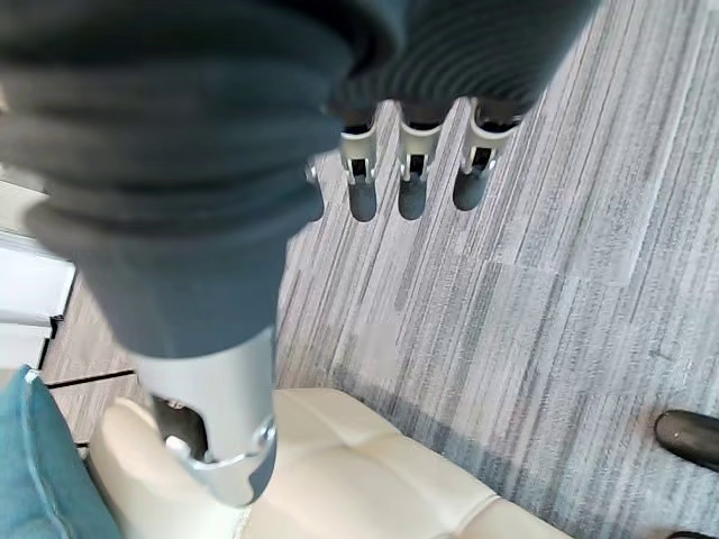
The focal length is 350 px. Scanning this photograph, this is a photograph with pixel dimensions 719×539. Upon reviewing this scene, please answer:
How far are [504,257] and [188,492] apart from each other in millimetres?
603

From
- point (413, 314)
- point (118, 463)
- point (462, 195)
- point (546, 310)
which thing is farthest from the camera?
point (413, 314)

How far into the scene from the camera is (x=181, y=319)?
0.205 ft

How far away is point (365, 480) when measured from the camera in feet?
1.499

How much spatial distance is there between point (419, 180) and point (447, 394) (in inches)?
23.11

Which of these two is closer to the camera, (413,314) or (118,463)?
(118,463)

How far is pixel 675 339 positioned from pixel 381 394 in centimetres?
49.3

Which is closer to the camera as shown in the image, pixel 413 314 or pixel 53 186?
pixel 53 186

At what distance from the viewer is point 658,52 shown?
1.849 ft

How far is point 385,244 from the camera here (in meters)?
0.826

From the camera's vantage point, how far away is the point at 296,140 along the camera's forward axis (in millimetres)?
57

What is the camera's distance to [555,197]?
619mm

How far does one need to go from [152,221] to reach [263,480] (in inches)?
3.00

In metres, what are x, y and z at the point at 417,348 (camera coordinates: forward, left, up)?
(0.727, -0.149, -0.129)

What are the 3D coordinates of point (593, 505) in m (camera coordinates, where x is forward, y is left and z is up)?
(0.513, -0.360, -0.319)

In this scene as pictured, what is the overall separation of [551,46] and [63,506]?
489 millimetres

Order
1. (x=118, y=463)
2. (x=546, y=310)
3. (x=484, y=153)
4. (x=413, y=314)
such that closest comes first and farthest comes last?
1. (x=484, y=153)
2. (x=118, y=463)
3. (x=546, y=310)
4. (x=413, y=314)

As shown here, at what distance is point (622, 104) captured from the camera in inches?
22.95

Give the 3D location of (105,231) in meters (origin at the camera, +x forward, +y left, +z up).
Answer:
(0.053, 0.036, 0.008)

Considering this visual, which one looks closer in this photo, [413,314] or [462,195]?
[462,195]

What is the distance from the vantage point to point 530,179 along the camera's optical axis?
652 mm

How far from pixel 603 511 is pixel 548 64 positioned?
65.3 centimetres

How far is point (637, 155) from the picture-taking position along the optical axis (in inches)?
21.98
